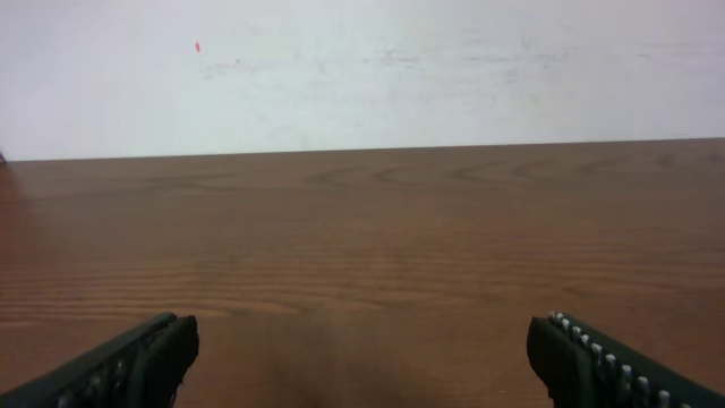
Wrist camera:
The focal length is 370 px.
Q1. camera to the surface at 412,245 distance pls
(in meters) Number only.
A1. 0.396

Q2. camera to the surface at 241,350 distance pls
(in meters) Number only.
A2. 0.286

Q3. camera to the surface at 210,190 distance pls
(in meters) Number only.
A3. 0.502

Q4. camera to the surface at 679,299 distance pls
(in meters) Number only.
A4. 0.327

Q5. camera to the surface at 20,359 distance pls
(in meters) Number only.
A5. 0.279

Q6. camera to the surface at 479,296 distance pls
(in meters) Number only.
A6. 0.332

